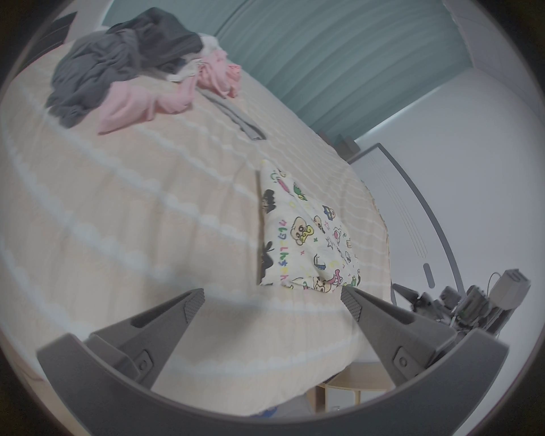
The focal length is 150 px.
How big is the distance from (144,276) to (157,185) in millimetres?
101

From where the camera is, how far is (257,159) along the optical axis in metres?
0.309

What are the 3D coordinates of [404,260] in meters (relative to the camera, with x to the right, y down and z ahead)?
(0.838, 0.269, 0.710)

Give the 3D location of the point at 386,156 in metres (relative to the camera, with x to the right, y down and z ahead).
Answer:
(1.052, -0.562, 1.073)

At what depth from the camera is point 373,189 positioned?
1.084 m

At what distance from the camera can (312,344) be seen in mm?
187

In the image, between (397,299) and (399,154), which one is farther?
(399,154)

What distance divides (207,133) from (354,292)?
1.009 ft

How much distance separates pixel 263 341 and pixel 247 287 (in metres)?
0.071

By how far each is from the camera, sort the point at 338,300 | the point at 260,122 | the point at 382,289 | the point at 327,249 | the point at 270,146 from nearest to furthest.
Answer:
the point at 327,249
the point at 338,300
the point at 270,146
the point at 260,122
the point at 382,289

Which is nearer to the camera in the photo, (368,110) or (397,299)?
(397,299)

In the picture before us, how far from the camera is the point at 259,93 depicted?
2.123ft

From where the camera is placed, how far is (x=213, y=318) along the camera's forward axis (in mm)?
125

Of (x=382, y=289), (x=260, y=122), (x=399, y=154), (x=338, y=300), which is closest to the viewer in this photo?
(x=338, y=300)

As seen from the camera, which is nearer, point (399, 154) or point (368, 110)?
point (399, 154)

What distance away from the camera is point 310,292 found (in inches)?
9.44

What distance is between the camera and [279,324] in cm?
17.0

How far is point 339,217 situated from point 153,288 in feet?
1.827

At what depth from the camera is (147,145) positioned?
148 millimetres

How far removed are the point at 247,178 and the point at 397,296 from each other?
3.467 ft

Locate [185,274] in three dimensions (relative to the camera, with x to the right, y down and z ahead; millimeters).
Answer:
(-86, 56, 128)

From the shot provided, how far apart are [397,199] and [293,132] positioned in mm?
912

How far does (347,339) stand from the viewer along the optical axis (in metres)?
0.252
